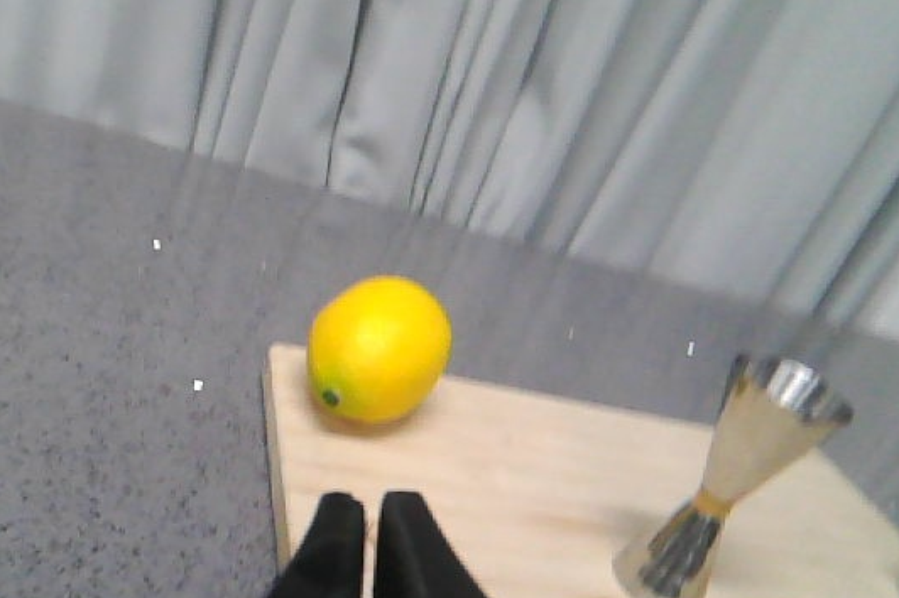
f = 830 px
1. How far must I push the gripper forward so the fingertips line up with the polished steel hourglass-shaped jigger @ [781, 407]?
176 millimeters
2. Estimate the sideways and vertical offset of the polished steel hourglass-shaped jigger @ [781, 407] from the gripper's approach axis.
152 millimeters right; 68 millimeters down
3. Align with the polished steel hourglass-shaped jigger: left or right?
right
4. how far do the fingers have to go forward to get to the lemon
253 millimeters
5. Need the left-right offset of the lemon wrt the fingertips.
6 millimeters right
